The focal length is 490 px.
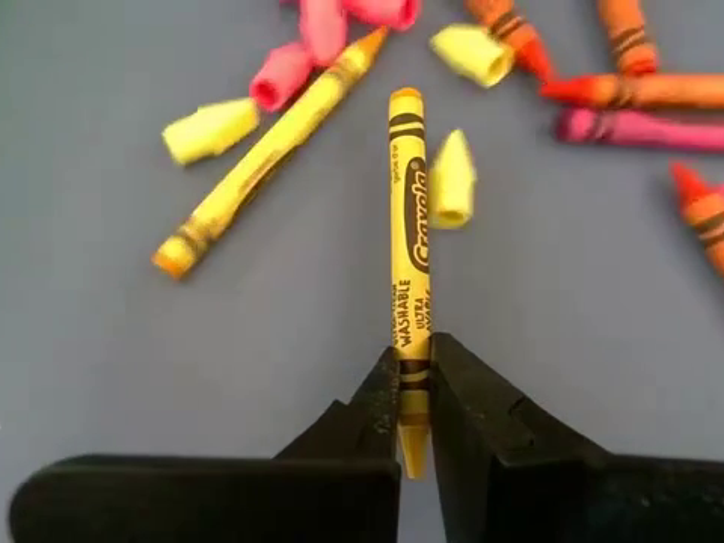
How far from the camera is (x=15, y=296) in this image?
12.1cm

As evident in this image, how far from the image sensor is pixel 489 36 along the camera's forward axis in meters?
0.142

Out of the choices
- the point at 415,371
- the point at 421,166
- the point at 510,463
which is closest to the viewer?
the point at 510,463

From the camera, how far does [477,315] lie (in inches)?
4.78

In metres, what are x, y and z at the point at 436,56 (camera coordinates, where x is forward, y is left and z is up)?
(0.146, -0.022, 0.064)

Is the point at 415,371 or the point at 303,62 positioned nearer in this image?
the point at 415,371

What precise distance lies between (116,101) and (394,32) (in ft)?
0.278

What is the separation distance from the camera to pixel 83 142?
0.444 ft

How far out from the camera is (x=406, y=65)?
0.145 m

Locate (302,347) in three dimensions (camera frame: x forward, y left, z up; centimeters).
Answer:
(11.8, 1.5, -1.9)

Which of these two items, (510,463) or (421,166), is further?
(421,166)

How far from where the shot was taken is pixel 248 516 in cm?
3.5

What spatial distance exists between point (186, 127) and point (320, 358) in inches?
2.74

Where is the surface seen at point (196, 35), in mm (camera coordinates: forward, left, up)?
(148, 51, 72)

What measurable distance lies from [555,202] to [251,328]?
86 millimetres

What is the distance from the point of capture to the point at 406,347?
0.098 metres

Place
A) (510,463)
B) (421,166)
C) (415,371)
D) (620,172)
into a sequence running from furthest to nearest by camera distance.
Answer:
(620,172), (421,166), (415,371), (510,463)

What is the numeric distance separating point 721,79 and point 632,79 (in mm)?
24

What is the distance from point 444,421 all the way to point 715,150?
118 mm

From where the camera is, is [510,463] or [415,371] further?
[415,371]

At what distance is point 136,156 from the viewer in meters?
0.134

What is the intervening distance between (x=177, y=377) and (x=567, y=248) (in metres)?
0.103

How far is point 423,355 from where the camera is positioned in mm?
98
